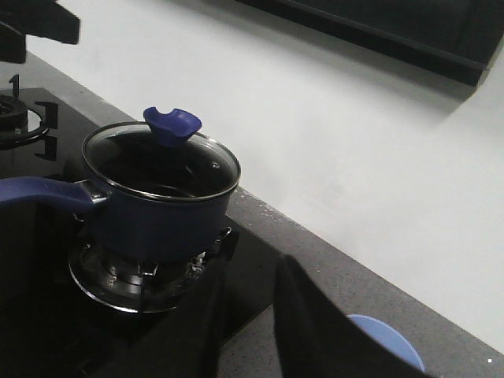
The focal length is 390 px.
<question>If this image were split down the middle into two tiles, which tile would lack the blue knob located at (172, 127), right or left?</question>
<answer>right</answer>
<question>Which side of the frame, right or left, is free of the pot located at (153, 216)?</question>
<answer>right</answer>
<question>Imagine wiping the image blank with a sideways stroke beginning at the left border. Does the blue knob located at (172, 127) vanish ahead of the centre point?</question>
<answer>yes</answer>
